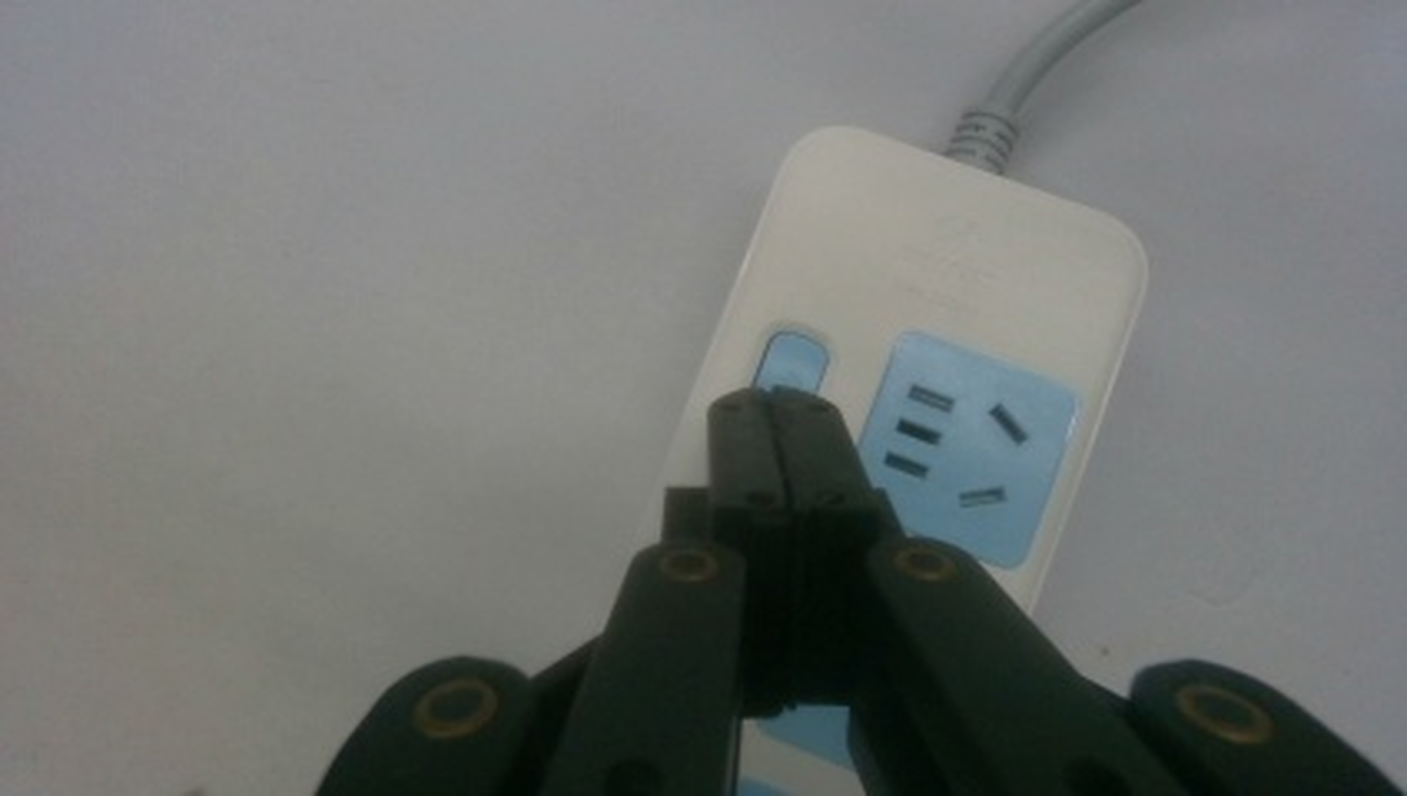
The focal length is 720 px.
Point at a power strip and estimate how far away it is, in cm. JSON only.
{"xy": [930, 412], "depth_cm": 13.0}
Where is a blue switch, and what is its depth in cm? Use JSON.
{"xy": [791, 363], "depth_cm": 13.2}
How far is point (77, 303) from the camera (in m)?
0.172
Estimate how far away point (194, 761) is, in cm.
16.1
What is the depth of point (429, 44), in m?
0.173
